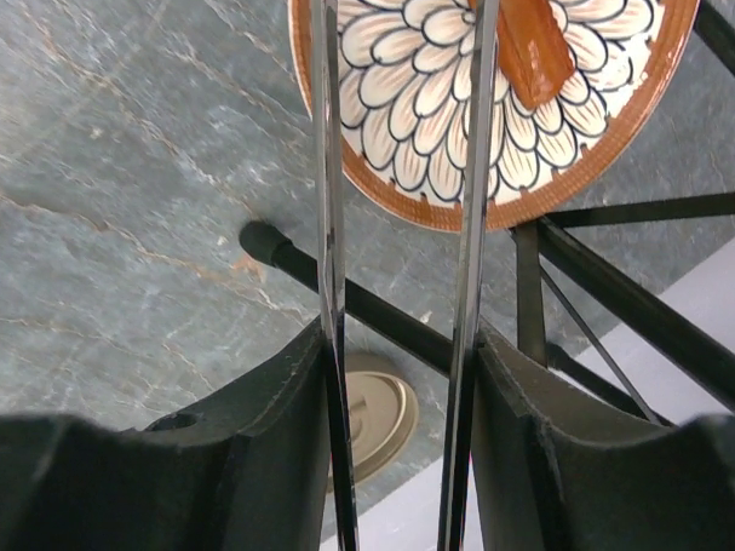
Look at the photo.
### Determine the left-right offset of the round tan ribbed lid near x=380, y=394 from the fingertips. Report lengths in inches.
Left by 0.6 in.

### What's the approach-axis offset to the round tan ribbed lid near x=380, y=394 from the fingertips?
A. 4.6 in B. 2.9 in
B.

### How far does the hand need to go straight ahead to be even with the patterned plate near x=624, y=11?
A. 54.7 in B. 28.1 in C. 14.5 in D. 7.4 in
D.

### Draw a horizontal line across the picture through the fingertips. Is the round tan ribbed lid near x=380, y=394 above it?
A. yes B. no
B.

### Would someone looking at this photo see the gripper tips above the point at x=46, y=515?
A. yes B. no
A.

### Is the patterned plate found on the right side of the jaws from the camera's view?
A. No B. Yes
B.

